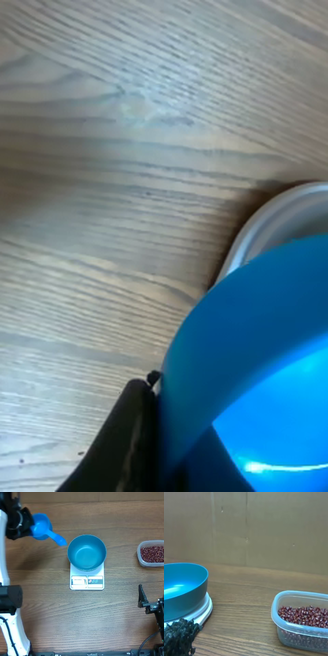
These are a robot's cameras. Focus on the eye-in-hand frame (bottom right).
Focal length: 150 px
For the fingers to line up with the bowl near x=166, y=590, the hand should shift 10.0 inches left.
In the gripper's forward direction, the gap from the tips to the bowl near x=166, y=590 measures 9.6 inches.
